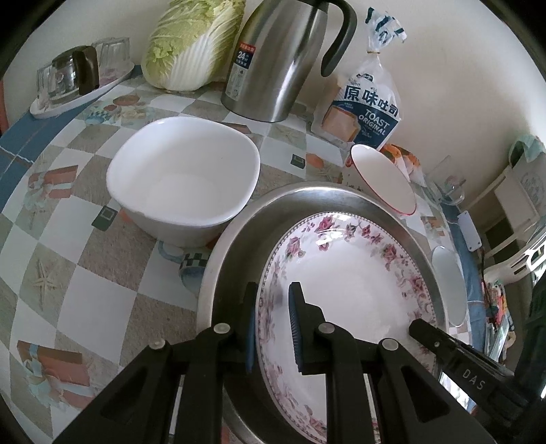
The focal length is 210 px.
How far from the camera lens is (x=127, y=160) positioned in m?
0.13

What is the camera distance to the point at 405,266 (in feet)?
0.58

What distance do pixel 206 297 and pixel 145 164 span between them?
131 mm

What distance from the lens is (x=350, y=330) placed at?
0.476 feet

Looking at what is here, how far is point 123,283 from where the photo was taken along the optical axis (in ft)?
0.43

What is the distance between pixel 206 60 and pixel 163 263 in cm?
29.8

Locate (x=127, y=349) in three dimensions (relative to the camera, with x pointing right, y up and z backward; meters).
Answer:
(-0.107, -0.091, -0.105)

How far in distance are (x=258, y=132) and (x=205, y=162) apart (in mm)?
131

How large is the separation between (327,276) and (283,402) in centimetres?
10.2

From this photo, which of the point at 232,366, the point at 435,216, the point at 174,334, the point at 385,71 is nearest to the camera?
the point at 232,366

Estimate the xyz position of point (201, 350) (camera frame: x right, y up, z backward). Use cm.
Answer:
(-2.6, -4.6, -6.2)

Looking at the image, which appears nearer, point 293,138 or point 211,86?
point 293,138

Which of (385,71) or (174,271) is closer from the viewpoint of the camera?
(174,271)

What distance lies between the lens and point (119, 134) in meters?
0.20

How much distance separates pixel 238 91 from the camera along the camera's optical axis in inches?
11.06

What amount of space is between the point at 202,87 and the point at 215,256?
1.206ft

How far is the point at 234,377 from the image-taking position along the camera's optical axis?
0.08m

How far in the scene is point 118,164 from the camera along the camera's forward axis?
0.12 meters

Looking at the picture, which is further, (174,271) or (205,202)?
(205,202)

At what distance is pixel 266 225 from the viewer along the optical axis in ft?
0.46

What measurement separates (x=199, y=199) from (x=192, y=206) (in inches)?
0.43

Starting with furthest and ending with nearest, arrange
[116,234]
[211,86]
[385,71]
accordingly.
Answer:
[211,86] > [385,71] > [116,234]

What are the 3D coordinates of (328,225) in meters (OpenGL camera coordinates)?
(0.045, -0.003, -0.167)
